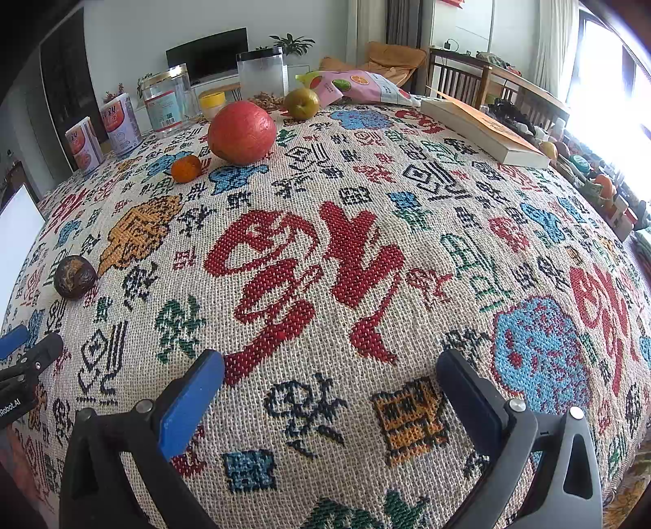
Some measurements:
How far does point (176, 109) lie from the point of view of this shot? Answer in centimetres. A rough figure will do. Looks like 29 centimetres.
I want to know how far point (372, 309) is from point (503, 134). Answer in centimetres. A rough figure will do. Around 33 centimetres, point to point.
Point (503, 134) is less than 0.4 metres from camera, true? yes
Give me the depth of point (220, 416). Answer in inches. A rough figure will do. It's 4 inches away.
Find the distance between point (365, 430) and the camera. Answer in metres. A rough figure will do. It's 0.09 metres away.
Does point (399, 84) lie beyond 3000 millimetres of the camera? no
